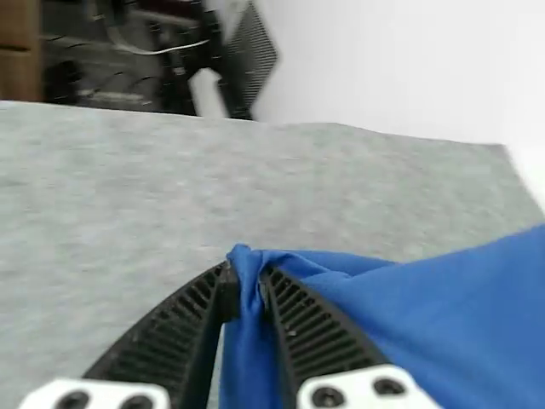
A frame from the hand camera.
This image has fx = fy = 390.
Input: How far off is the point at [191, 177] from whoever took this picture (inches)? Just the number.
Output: 12.2
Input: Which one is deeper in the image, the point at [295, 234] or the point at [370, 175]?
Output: point at [370, 175]
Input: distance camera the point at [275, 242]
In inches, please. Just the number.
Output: 12.2
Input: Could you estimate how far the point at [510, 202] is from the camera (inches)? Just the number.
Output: 19.0
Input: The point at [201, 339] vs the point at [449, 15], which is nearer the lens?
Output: point at [201, 339]
